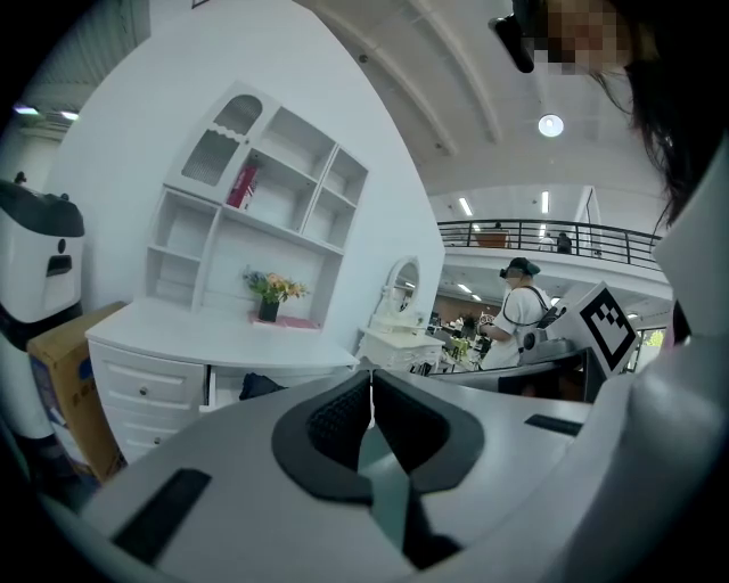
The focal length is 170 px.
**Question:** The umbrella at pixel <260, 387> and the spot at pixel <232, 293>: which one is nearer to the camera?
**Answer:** the umbrella at pixel <260, 387>

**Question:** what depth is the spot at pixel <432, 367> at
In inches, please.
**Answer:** 72.2 inches

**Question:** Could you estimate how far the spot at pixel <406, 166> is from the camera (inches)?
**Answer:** 66.9 inches

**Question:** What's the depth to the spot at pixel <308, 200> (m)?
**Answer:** 0.883 meters

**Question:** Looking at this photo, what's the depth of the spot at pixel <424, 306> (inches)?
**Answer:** 94.2 inches

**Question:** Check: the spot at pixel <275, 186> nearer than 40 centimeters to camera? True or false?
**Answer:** false

